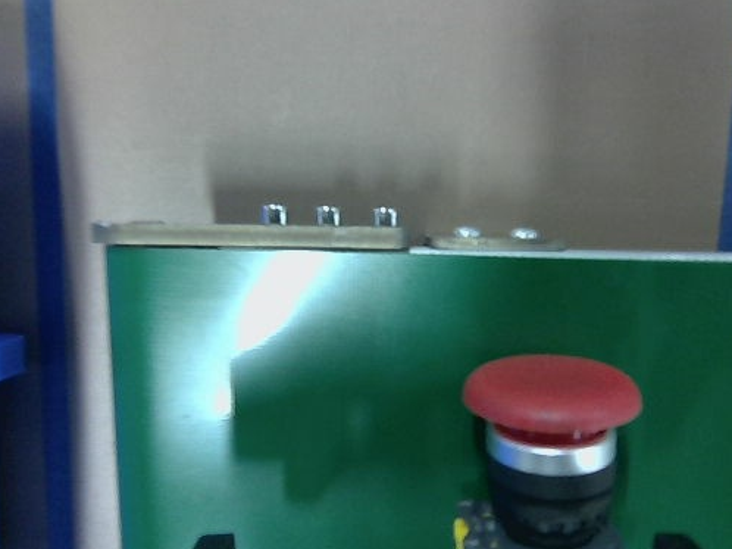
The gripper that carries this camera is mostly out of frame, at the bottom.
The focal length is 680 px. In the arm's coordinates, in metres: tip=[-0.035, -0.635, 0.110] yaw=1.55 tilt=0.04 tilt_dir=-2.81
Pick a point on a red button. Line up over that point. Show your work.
Red button: at (546, 395)
Where the gripper would land: (445, 509)
Gap right in the picture: about 0.024 m
Gap up in the picture: about 0.034 m
Picture right, in the arm's axes = (cos(yaw), sin(yaw)) = (cos(1.55), sin(1.55)) = (0.021, 1.000)
Picture up, in the arm's axes = (-sin(yaw), cos(yaw)) = (-1.000, 0.021)
Move = gap right * picture right + gap up * picture up = 0.024 * (0.021, 1.000) + 0.034 * (-1.000, 0.021) = (-0.033, 0.025) m
Goal = tip + move = (-0.035, -0.635) + (-0.033, 0.025) = (-0.068, -0.610) m
Length of the move = sqrt((-0.033)^2 + 0.025^2) = 0.041 m
Lined up already (within 0.02 m)? 0.041 >= 0.02, so no
